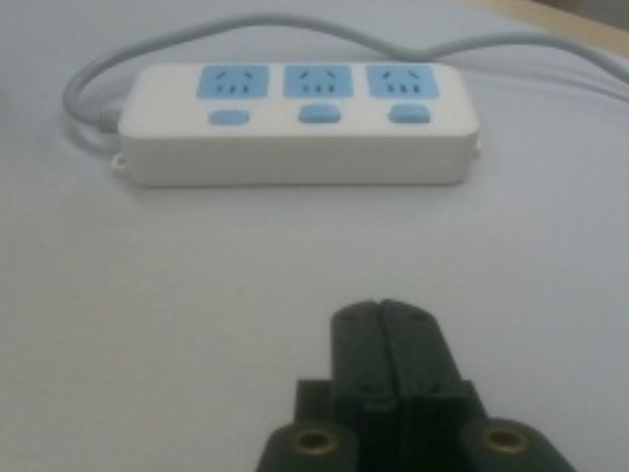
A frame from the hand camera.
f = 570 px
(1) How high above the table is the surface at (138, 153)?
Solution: ~0.020 metres
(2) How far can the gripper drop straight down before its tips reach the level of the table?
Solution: ~0.081 metres
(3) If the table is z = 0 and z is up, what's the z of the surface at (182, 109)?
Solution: ~0.029 metres
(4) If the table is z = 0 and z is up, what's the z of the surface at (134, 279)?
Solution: ~0.000 metres
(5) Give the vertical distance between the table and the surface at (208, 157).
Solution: ~0.018 metres
